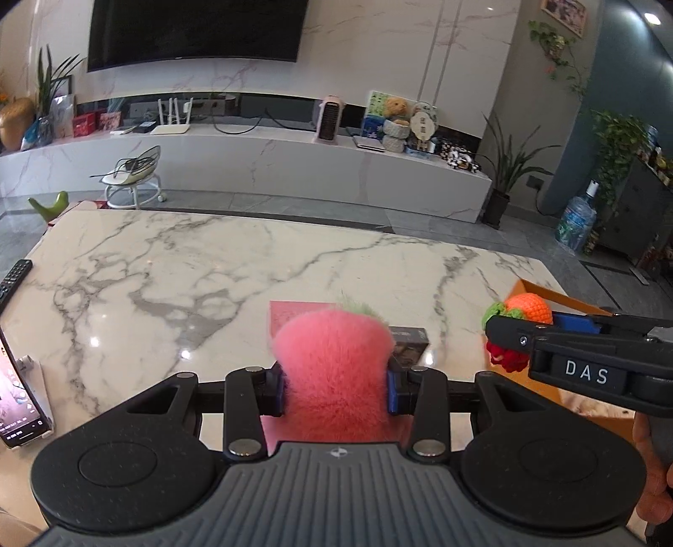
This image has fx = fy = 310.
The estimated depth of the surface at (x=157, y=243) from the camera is 472 mm.
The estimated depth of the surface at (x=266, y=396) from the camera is 98 mm.
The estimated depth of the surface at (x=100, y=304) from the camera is 347 mm.
